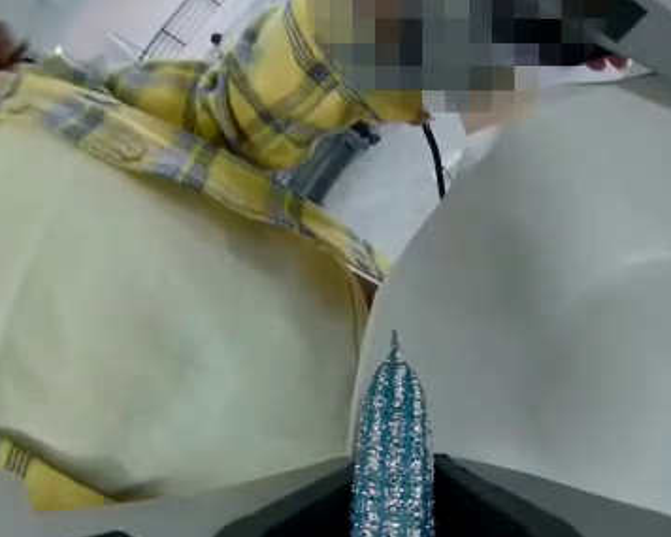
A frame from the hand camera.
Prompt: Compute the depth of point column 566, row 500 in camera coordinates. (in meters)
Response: 0.040

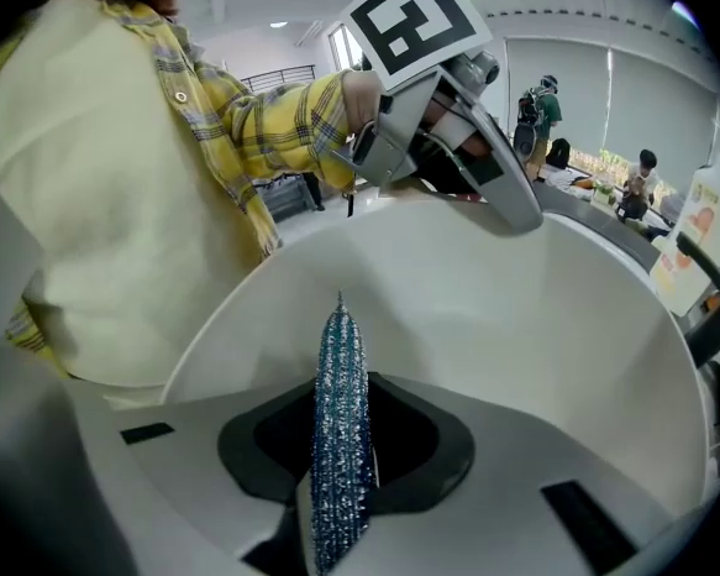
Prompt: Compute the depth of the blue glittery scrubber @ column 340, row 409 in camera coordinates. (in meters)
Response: 0.071

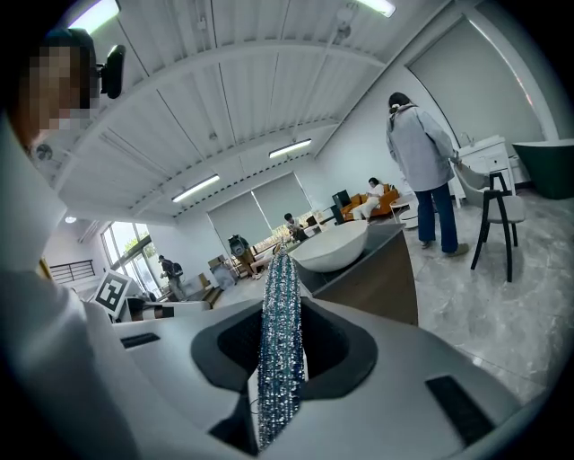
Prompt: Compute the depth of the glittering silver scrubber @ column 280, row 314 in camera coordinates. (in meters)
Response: 0.069

